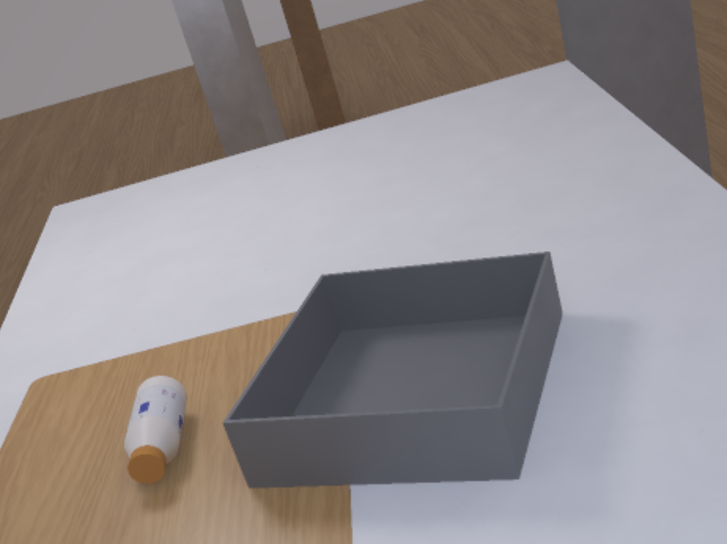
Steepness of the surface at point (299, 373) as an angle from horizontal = 90 degrees
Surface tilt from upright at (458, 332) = 90 degrees
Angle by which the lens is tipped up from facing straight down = 65 degrees
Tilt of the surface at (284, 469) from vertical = 0 degrees
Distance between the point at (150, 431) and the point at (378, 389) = 19.9 cm
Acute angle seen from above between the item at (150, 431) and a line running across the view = 87 degrees
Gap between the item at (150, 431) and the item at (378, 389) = 7.4 cm
